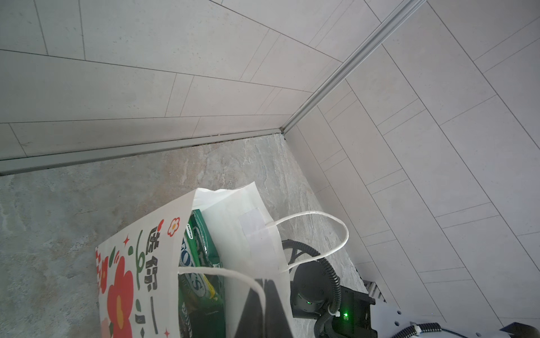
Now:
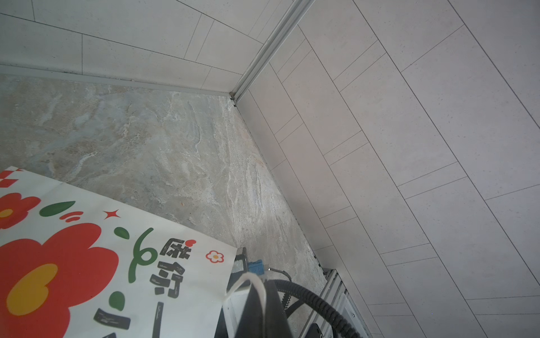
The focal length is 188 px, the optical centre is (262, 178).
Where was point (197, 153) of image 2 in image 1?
[266, 189]
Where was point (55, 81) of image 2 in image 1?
[183, 149]
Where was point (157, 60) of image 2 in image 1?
[238, 120]
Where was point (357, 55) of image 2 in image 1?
[399, 108]
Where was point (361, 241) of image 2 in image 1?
[400, 260]
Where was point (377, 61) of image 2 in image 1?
[417, 114]
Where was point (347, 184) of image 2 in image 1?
[388, 211]
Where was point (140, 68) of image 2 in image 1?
[226, 126]
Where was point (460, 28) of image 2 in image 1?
[493, 97]
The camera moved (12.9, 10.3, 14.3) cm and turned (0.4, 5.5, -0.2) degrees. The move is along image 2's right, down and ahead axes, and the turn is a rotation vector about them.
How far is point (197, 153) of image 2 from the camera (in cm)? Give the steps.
Same point in image 1: (266, 189)
Lens distortion: small
Without the rotation = (266, 189) rotated by (-0.4, -5.5, 0.2) degrees = (248, 190)
Parallax in x = 248 - 197 = 51 px
Pixels from centre = 248 - 262 = -14 px
Depth = (focal length · move right - pixels from centre · move ahead) / parallax = (188 · 12.9 - (-14) · 14.3) / 51 = (2425.2 - (-200.2)) / 51 = 2625.4 / 51 = 51.5 cm
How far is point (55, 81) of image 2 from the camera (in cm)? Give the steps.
Same point in image 1: (183, 149)
Lens distortion: small
Without the rotation = (183, 149) rotated by (-0.4, -5.5, 0.2) degrees = (161, 149)
Parallax in x = 161 - 55 = 106 px
Pixels from centre = 161 - 262 = -101 px
Depth = (focal length · move right - pixels from centre · move ahead) / parallax = (188 · 12.9 - (-101) · 14.3) / 106 = (2425.2 - (-1444.3)) / 106 = 3869.5 / 106 = 36.5 cm
